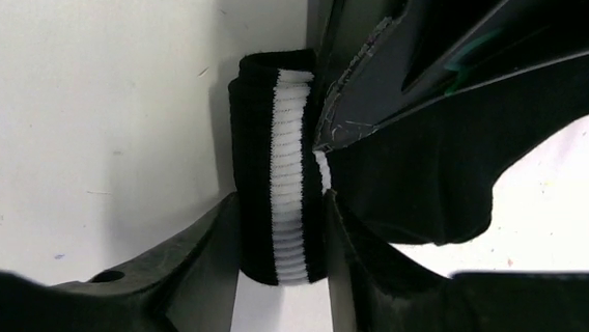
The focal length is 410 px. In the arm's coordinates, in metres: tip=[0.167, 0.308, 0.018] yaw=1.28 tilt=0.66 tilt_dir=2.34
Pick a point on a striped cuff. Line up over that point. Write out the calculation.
Striped cuff: at (274, 165)
Going straight down, the gripper lands at: (283, 202)
Offset right in the image ≈ -0.007 m
Offset up in the image ≈ 0.019 m
Image right, in the arm's axes = (cos(yaw), sin(yaw)) = (cos(1.28), sin(1.28)) = (0.287, 0.958)
Image up, in the arm's axes = (-sin(yaw), cos(yaw)) = (-0.958, 0.287)
Move = offset right × image right + offset up × image up = -0.007 × (0.287, 0.958) + 0.019 × (-0.958, 0.287) = (-0.020, -0.001) m
New position = tip + move = (0.167, 0.308) + (-0.020, -0.001) = (0.147, 0.307) m
Distance to move = √((-0.020)² + (-0.001)²) = 0.02002 m
Lined up before the move (within 0.02 m)? 0.02002 ≥ 0.02, so no
